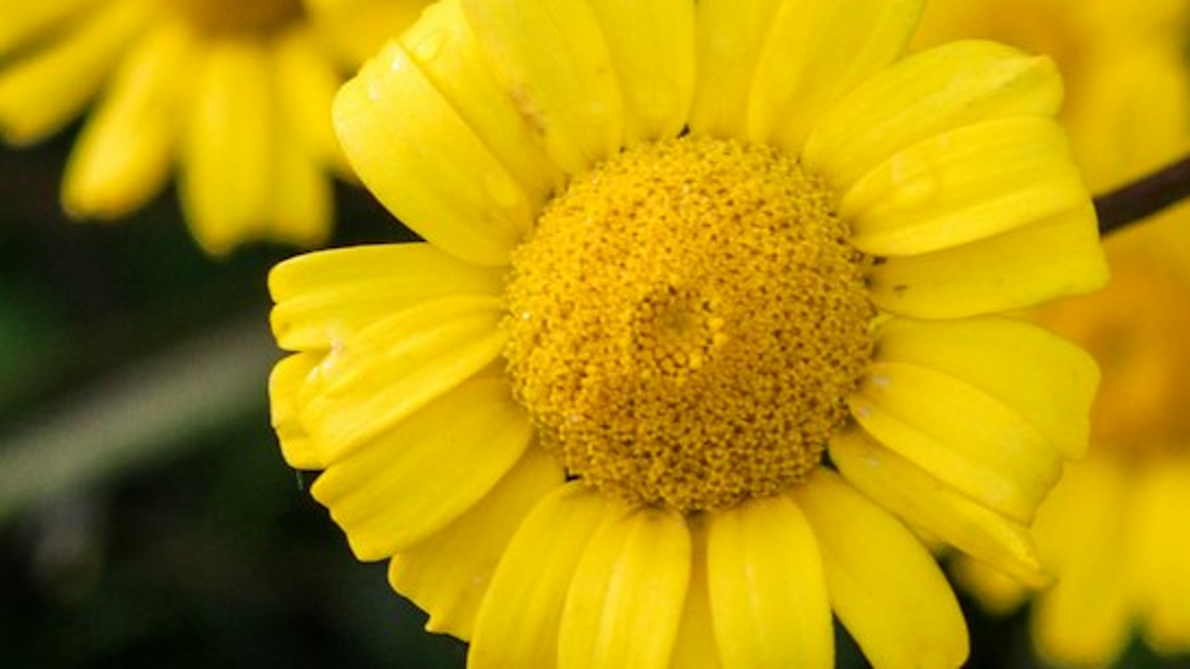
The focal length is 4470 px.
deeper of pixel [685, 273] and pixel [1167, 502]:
pixel [1167, 502]
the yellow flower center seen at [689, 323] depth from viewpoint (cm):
22.4
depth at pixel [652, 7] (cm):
22.7
